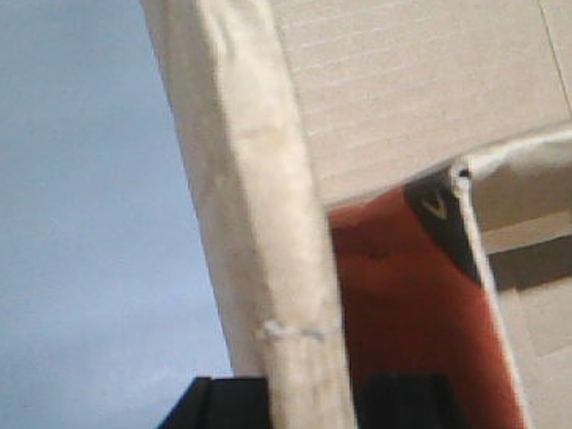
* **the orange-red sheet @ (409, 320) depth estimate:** 19.9 cm.
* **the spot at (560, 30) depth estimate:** 32.0 cm.
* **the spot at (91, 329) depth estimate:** 113.6 cm.
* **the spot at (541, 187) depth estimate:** 20.1 cm.
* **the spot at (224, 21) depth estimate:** 11.3 cm.
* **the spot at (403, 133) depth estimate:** 29.7 cm.
